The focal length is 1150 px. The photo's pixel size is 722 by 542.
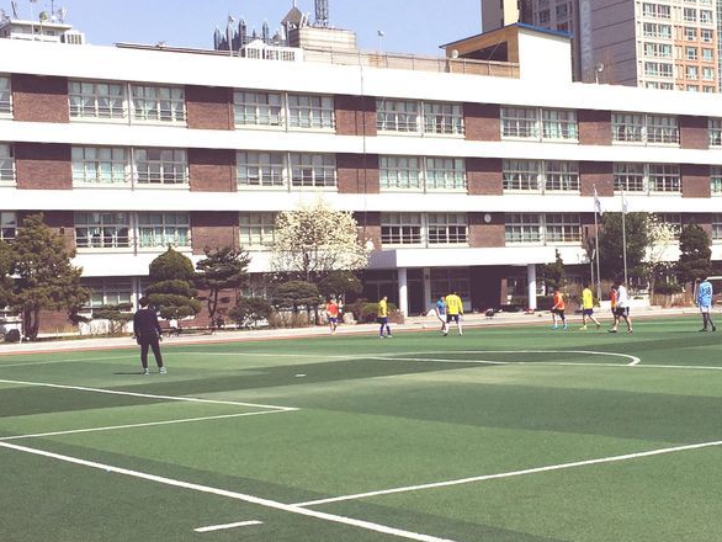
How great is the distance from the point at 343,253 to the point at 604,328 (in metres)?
22.0

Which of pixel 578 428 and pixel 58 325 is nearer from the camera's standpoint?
pixel 578 428

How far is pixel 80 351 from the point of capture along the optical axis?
46.3 metres

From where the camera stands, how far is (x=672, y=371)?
23619 mm

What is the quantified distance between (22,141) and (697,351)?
45.0 meters

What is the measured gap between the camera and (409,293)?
252 feet

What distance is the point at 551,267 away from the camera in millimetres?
78394

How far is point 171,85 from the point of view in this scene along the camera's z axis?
227ft

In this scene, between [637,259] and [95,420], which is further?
[637,259]

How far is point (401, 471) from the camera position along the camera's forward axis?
41.3ft

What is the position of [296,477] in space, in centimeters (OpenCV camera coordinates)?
(-69, 224, 1252)

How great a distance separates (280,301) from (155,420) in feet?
148

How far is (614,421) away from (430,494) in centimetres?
551

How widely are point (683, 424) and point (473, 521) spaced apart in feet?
21.1

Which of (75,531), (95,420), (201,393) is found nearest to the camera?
(75,531)

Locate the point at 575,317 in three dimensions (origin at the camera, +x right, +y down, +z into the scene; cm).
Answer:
(1253, 270, 6627)

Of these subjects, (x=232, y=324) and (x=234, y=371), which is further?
(x=232, y=324)

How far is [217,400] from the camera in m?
21.9

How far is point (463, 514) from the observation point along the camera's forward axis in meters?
10.0

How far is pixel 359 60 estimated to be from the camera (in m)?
76.9

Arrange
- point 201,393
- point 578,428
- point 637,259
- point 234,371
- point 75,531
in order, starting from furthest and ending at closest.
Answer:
point 637,259 > point 234,371 > point 201,393 > point 578,428 > point 75,531

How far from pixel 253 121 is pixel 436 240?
1467 centimetres

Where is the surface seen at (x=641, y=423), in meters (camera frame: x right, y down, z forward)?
(3.85, 2.09, 15.54)
